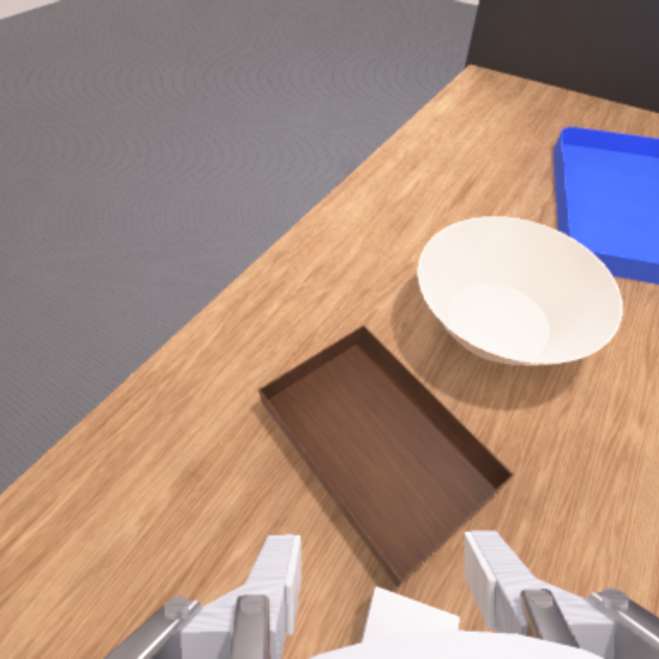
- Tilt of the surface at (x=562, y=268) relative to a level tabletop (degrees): 57°
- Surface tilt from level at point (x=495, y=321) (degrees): 0°
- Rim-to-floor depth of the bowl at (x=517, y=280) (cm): 7cm
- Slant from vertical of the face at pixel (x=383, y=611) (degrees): 90°
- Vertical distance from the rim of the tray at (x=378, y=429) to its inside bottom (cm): 3cm
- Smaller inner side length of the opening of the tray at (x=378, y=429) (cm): 14cm
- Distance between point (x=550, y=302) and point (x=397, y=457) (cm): 29cm
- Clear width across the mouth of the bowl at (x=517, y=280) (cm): 22cm
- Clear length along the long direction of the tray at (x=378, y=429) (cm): 22cm
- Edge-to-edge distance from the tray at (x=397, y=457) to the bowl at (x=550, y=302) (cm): 6cm
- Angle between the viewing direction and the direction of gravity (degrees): 37°
